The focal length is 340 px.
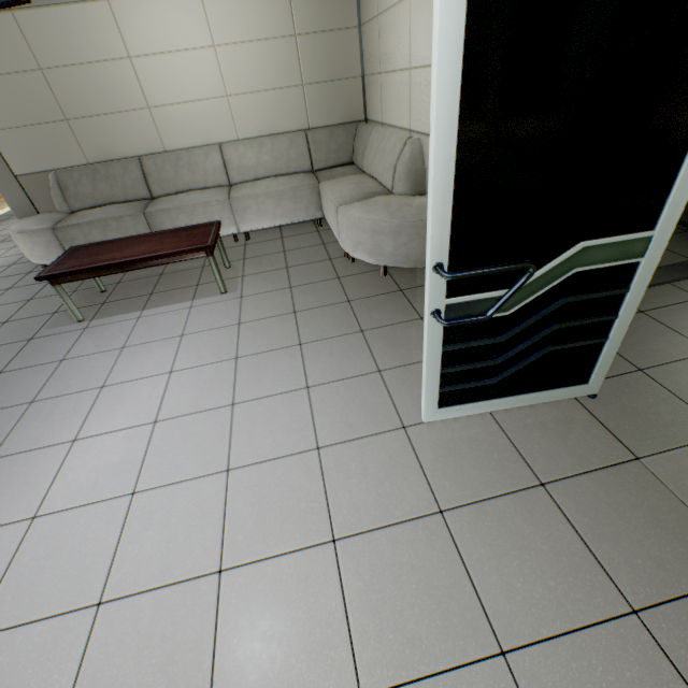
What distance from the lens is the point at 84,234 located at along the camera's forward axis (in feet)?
14.1

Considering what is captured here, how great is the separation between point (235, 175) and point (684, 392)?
5152mm

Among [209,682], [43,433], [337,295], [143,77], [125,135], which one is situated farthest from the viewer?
[125,135]

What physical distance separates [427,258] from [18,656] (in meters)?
2.22

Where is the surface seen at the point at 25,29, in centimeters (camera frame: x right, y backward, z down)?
(-352, -380, -347)

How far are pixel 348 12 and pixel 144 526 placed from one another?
5700 millimetres

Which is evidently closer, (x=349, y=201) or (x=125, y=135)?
(x=349, y=201)

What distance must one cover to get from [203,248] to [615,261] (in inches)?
121

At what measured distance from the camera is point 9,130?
167 inches

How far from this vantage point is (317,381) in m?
2.35

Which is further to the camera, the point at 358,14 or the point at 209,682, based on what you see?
the point at 358,14

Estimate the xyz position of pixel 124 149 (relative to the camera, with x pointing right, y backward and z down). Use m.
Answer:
(-2.94, -4.59, -2.59)

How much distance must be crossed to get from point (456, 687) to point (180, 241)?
3.71 meters

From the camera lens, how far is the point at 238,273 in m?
3.93

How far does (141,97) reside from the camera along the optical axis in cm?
432

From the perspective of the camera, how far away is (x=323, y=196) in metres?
4.28

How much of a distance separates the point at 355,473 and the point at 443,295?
997 mm

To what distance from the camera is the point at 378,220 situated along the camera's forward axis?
121 inches

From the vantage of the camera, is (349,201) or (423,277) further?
(349,201)

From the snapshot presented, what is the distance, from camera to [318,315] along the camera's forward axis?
302cm

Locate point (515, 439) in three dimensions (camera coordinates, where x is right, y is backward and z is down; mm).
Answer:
(908, -1821, 504)

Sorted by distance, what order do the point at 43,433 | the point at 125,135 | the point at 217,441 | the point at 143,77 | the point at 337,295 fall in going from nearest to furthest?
1. the point at 217,441
2. the point at 43,433
3. the point at 337,295
4. the point at 143,77
5. the point at 125,135

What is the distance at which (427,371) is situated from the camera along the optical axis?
1.72 m
